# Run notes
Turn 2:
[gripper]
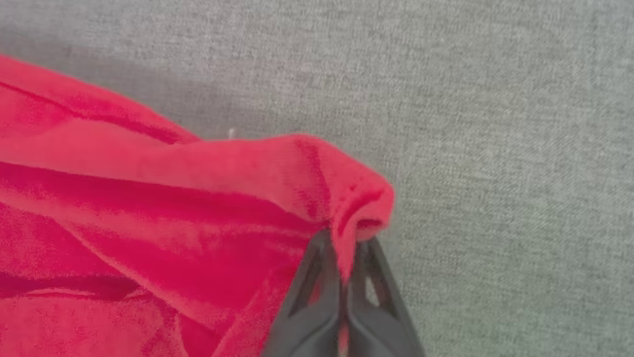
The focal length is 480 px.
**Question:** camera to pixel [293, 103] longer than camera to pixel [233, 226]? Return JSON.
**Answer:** {"value": true}

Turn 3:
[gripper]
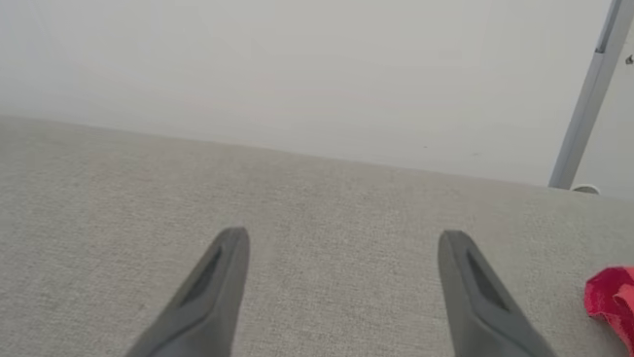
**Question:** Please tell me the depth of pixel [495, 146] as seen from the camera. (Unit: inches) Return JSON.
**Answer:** {"value_in": 24.0}

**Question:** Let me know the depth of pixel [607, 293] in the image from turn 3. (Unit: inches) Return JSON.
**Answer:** {"value_in": 10.9}

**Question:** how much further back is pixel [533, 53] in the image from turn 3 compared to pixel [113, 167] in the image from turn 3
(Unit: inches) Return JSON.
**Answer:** {"value_in": 5.9}

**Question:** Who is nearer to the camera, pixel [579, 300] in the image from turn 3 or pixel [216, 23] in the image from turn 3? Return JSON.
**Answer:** {"value": "pixel [579, 300] in the image from turn 3"}

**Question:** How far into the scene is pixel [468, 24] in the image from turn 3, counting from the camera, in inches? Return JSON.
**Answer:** {"value_in": 21.4}

